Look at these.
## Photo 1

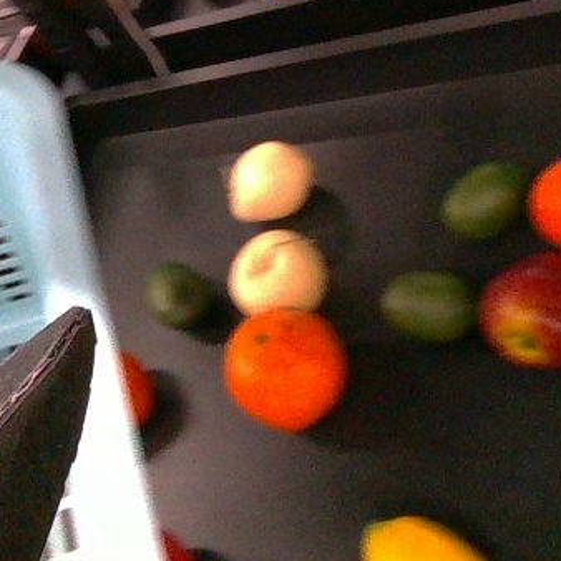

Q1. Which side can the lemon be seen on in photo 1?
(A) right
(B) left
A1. (A) right

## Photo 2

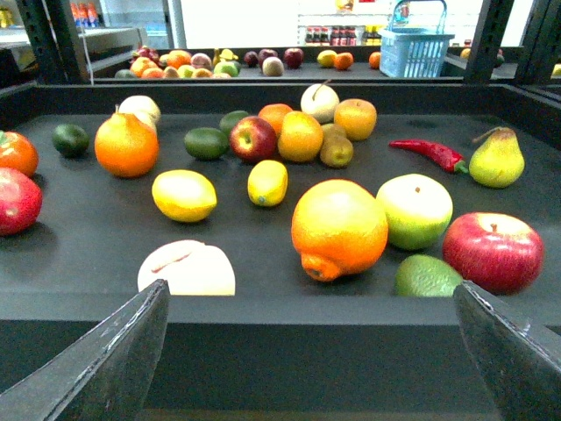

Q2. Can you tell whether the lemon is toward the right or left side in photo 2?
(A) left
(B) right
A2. (A) left

